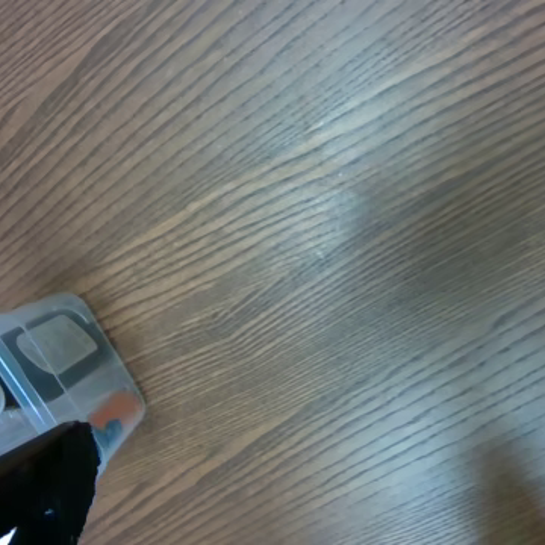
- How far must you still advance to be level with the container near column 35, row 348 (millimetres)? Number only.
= 181
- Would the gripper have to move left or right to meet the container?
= left
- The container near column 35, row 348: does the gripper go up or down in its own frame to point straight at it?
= down
